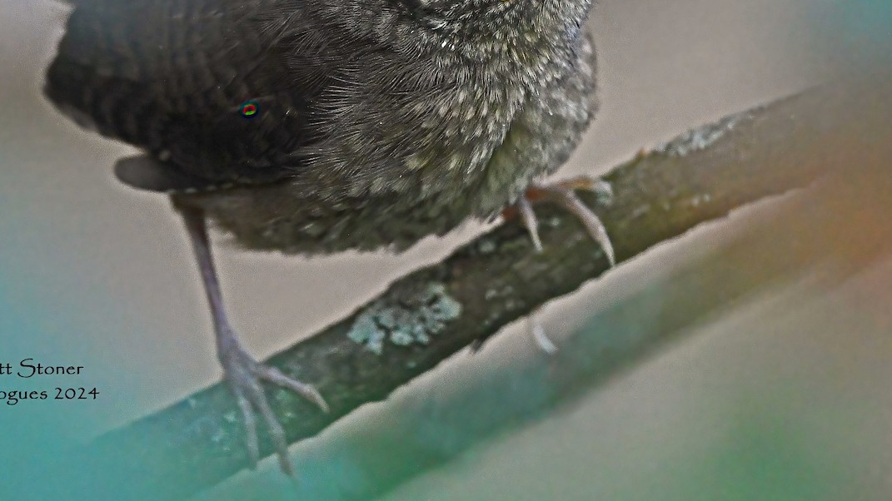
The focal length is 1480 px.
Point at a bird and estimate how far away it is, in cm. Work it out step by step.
Location: (326, 54)
Edges: (56, 54), (590, 49)
Apparent size = √((590 − 56)² + (54 − 49)²) = 534 px
Physical size ≈ 4.8 cm
Distance from the camera = focal length × physical size / apparent size = 1480 × 4.8 / 534 = 13.3 cm
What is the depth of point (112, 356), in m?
0.12
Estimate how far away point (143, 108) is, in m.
0.14
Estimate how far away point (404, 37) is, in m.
0.13
